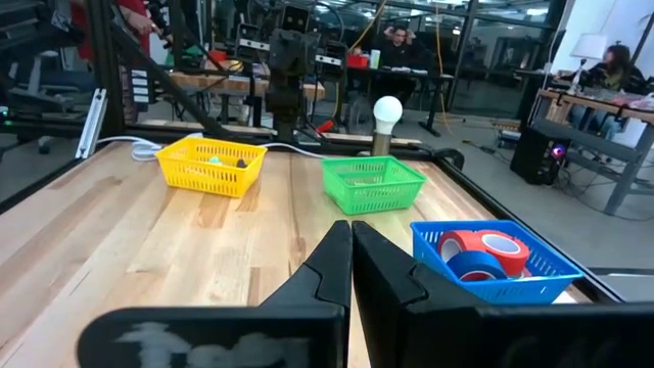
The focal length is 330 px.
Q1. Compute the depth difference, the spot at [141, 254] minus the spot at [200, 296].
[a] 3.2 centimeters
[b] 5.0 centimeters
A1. [b]

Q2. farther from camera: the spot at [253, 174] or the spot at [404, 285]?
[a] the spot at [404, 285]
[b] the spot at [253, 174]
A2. [b]

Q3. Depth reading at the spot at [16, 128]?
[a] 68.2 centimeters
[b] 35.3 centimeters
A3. [a]

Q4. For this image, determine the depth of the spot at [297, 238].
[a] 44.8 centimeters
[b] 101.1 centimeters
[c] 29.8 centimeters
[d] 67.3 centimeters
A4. [a]

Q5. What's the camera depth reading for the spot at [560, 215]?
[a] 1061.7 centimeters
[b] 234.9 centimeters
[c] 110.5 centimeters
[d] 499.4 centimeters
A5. [b]

